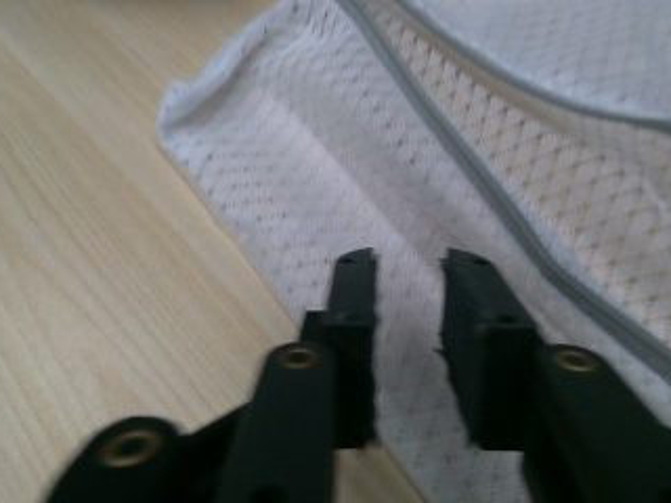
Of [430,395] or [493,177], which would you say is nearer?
[430,395]

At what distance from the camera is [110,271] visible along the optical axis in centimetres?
13.6

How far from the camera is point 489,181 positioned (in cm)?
12.6

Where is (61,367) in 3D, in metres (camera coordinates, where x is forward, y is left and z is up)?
(0.126, 0.073, -0.031)

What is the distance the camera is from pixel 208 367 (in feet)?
0.404

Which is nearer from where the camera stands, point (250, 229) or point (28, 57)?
point (250, 229)

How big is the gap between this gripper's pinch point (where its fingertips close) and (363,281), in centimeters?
2.5

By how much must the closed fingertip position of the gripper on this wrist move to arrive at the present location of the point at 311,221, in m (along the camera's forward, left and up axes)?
(0.025, 0.023, 0.016)

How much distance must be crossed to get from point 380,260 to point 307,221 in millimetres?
31

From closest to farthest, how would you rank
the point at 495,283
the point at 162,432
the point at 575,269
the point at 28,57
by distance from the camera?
the point at 162,432 < the point at 495,283 < the point at 575,269 < the point at 28,57

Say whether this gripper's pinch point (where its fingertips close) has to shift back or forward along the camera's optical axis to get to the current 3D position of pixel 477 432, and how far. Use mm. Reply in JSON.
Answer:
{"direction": "back", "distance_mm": 40}

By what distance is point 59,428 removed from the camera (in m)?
0.120

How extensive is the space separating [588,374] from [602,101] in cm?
11.4

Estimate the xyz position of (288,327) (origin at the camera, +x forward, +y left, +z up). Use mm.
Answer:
(126, 13, -21)

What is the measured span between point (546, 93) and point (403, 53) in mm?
48

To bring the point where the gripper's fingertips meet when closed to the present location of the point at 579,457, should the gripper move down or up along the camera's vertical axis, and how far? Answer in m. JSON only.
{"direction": "down", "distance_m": 0.017}

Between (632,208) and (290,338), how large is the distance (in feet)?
0.323

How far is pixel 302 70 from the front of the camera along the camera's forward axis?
15.6 centimetres

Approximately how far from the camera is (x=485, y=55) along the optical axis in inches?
5.75

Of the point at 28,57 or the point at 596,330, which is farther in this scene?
the point at 28,57

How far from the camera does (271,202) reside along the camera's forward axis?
139 mm

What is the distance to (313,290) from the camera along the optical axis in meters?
0.127

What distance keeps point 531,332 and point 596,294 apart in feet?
0.146

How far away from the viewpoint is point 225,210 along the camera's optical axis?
0.140 metres

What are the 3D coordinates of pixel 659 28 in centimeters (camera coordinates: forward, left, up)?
(15.5, -11.6, 8.0)

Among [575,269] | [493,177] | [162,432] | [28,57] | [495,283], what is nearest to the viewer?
[162,432]

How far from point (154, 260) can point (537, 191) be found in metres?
0.114
